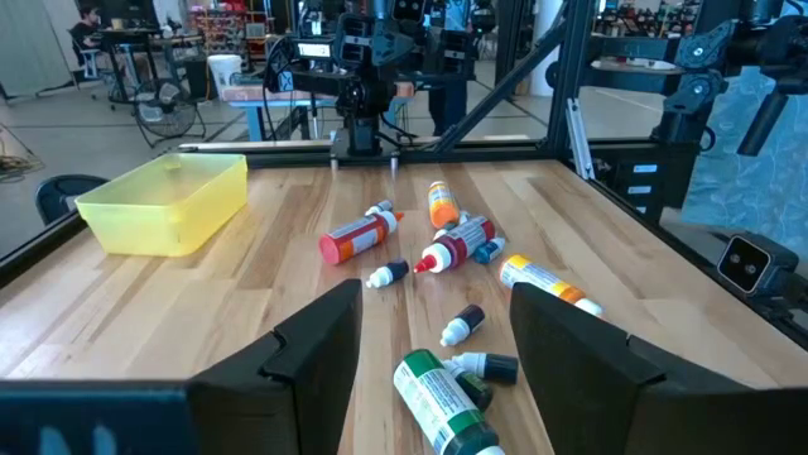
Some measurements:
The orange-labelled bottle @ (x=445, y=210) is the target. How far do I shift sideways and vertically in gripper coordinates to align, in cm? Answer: It's 3.7cm to the right and 9.6cm down in the gripper's frame.
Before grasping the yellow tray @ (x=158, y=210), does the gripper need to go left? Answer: Yes
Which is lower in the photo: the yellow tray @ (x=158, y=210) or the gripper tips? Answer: In the photo, the gripper tips appear lower than the yellow tray @ (x=158, y=210).
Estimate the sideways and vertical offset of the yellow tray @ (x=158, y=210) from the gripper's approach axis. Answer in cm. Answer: In the tool frame, pointing the fingers straight at the yellow tray @ (x=158, y=210) calls for a shift of 27.4cm to the left and 7.1cm down.
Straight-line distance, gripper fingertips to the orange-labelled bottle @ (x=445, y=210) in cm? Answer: It measures 41.0cm.
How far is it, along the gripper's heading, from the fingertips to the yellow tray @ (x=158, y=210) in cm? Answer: Around 31.4cm to go.
